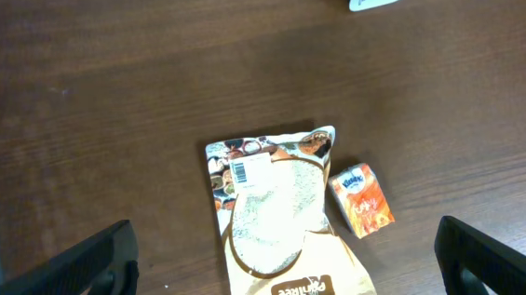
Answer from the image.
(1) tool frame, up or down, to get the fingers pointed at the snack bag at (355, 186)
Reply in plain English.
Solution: For pointing at the snack bag at (355, 186), the required vertical shift in the gripper's frame is down.
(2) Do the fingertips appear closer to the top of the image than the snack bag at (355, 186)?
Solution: No.
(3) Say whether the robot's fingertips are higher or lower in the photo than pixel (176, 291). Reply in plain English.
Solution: In the photo, the robot's fingertips appear higher than pixel (176, 291).
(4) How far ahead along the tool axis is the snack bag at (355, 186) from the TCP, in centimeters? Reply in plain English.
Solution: Moving straight along its axis, the tool tip reaches the level of the snack bag at (355, 186) after 21.4 centimeters.
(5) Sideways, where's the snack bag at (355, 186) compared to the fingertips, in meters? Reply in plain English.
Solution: In the left-right direction, the snack bag at (355, 186) is displaced from the claw by 0.078 meters to the right.
